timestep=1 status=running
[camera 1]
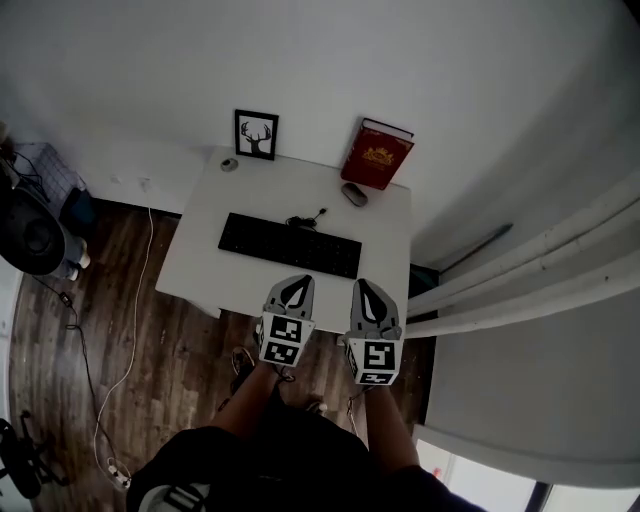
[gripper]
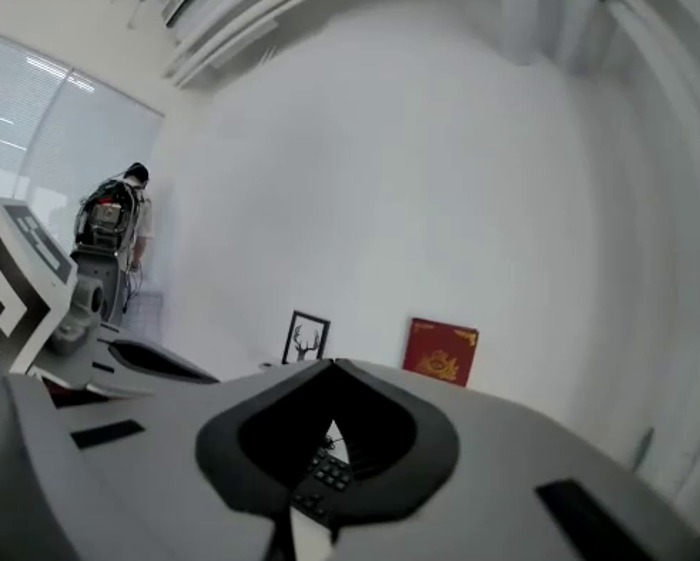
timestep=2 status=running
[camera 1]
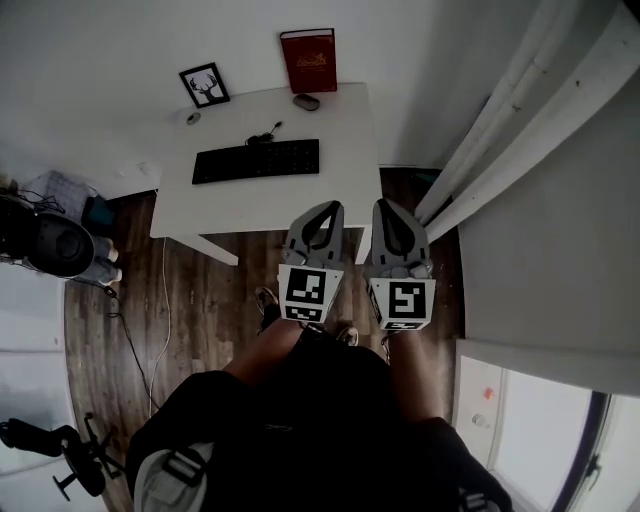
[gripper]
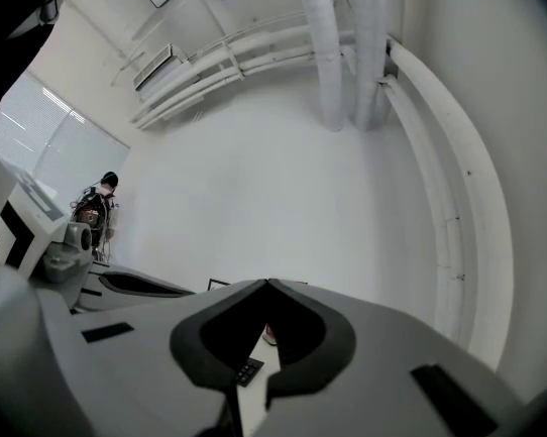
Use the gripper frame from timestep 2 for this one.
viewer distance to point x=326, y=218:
76.8 cm
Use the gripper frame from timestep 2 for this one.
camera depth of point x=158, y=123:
198.8 cm
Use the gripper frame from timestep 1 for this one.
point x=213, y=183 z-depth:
114.4 cm
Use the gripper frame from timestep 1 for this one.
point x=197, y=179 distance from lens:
126.6 cm
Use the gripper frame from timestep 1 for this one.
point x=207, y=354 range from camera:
99.8 cm
